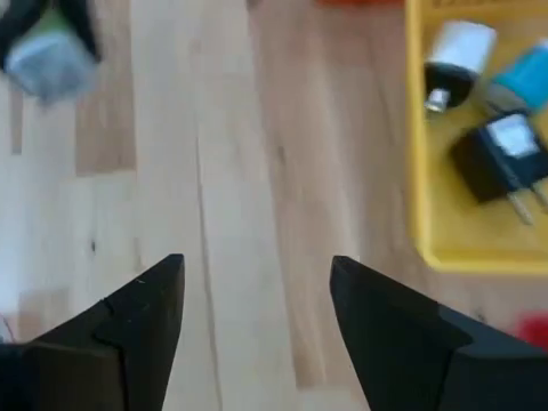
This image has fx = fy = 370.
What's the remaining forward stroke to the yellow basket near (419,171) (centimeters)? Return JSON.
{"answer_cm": 6.7}
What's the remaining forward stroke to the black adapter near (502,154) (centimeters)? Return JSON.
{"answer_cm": 8.1}
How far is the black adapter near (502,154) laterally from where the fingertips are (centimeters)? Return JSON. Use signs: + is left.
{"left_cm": -12.5}
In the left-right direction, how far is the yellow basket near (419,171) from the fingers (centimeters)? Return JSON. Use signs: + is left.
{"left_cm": -7.8}
